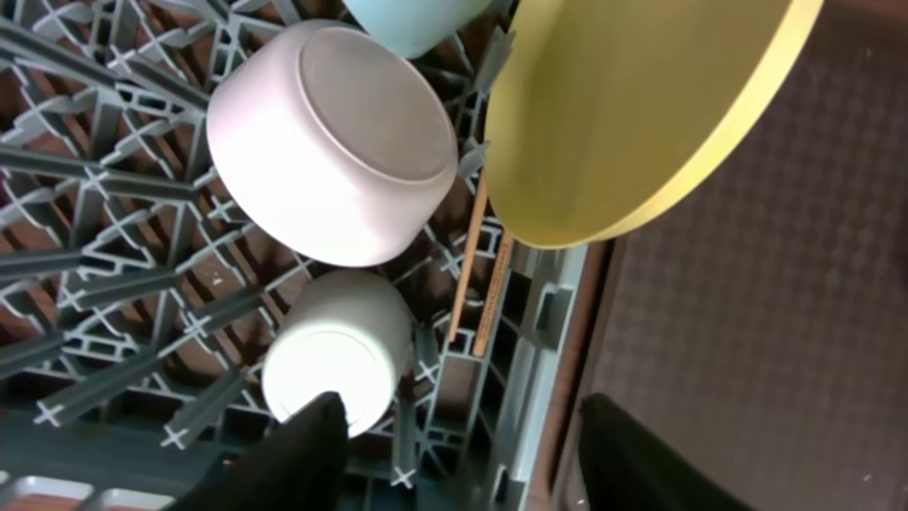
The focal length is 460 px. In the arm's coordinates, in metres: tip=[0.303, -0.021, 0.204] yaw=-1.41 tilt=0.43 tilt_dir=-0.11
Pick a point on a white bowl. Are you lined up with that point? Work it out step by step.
White bowl: pixel (332, 141)
Where the gripper would land: (417, 292)
Gap right in the picture ≈ -0.038 m
Gap up in the picture ≈ 0.073 m
Picture right, in the arm's axes = (cos(yaw), sin(yaw)) = (cos(-1.41), sin(-1.41)) = (0.160, -0.987)
Picture up, in the arm's axes = (-sin(yaw), cos(yaw)) = (0.987, 0.160)
Move = gap right × picture right + gap up × picture up = -0.038 × (0.160, -0.987) + 0.073 × (0.987, 0.160) = (0.066, 0.049) m
Target = tip + move = (0.303, -0.021) + (0.066, 0.049) = (0.369, 0.028) m
Distance to move = √(0.066² + 0.049²) = 0.082 m
Lined up (within 0.02 m)? 0.082 ≥ 0.02, so no
